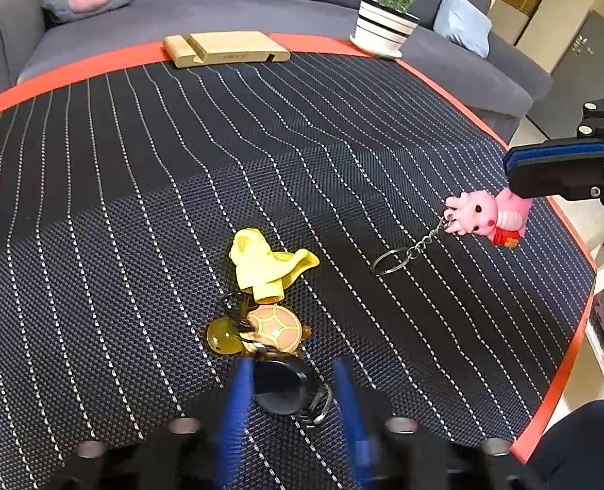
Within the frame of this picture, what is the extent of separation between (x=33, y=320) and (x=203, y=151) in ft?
0.465

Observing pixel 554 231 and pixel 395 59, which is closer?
pixel 554 231

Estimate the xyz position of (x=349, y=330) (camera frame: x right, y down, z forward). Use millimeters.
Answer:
(23, 41, 147)

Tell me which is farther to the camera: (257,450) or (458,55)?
(458,55)

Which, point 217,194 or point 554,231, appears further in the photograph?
point 554,231

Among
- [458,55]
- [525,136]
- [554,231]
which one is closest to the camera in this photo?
[554,231]

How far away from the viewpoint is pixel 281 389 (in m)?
0.108

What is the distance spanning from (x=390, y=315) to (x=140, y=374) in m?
0.123

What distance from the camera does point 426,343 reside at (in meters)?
0.153

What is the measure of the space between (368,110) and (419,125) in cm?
5.9

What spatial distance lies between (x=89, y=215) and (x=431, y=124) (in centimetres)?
33.4

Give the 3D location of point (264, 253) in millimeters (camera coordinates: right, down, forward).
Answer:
(-16, 3, 133)

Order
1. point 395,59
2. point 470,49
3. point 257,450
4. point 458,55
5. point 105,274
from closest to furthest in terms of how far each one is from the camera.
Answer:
1. point 257,450
2. point 105,274
3. point 395,59
4. point 458,55
5. point 470,49

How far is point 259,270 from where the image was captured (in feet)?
0.433

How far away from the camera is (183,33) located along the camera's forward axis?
443mm

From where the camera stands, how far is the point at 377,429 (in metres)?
0.073

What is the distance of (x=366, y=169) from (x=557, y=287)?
212mm

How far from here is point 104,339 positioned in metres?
0.113

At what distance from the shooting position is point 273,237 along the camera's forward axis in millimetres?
166

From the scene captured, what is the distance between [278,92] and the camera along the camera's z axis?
269 mm

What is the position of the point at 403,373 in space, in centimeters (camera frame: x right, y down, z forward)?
(5.0, 6.1, 13.9)

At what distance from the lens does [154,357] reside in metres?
0.115

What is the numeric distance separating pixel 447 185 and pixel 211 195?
0.631ft
